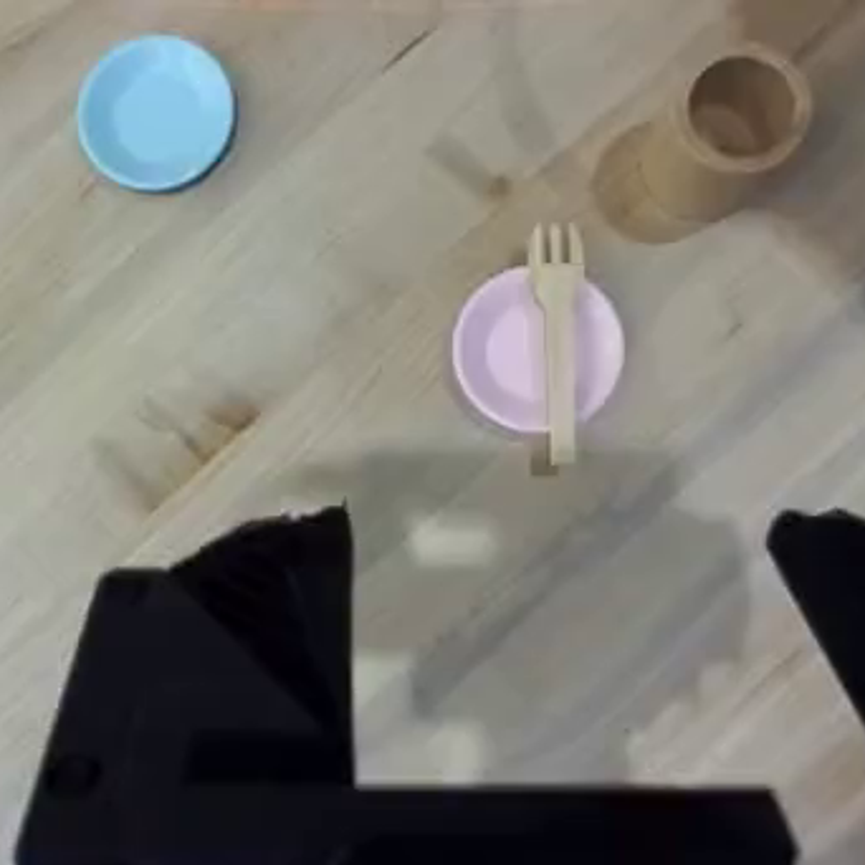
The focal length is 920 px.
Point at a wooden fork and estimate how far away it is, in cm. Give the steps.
Location: (555, 340)
Opposite edges: (555, 223), (555, 469)
Span in the image = 469 − 223 = 246 px
Physical span ≈ 11.7 cm
Depth = focal length × physical span ÷ span in the image = 920 × 11.7 ÷ 246 = 43.8 cm
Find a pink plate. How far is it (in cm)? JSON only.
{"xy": [507, 355], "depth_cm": 43.9}
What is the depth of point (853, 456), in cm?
42.8
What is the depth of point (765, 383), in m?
0.433
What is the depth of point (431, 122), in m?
0.456
